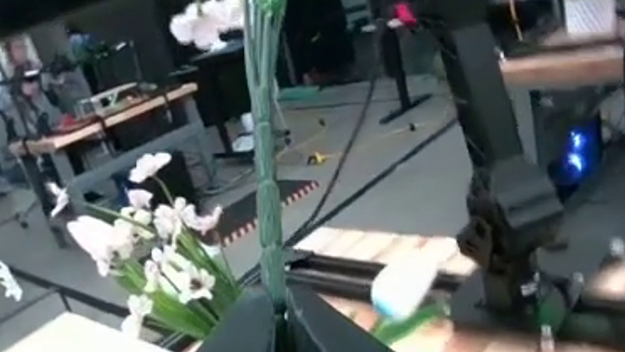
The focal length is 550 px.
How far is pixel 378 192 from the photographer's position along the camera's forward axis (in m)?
3.382

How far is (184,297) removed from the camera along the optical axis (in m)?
0.398

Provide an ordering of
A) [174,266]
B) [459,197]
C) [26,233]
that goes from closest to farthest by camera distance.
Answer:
1. [174,266]
2. [459,197]
3. [26,233]

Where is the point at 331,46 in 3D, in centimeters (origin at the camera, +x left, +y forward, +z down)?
(-16.8, 591.0, -134.6)

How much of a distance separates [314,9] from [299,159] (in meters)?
2.159

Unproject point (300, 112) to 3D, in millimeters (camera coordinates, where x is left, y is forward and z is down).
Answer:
(143, 5808, -659)

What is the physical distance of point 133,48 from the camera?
3.948 meters

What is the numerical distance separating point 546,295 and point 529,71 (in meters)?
1.328

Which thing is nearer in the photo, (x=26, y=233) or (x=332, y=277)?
(x=332, y=277)

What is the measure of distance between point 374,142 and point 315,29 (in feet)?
6.762

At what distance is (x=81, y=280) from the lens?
314.8 centimetres

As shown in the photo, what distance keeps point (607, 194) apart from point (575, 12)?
729 mm

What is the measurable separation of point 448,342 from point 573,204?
186.6 centimetres

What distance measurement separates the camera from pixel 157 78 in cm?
414.5

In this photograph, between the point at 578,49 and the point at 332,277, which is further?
the point at 578,49

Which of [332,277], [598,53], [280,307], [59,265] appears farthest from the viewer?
[59,265]

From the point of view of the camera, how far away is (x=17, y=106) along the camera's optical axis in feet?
11.711

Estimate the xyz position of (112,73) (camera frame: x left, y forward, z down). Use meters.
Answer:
(1.470, 3.899, -0.756)

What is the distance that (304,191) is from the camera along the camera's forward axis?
144.36 inches

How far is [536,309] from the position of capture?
609 millimetres

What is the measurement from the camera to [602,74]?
1.679 m

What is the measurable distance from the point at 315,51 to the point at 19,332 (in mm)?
4249
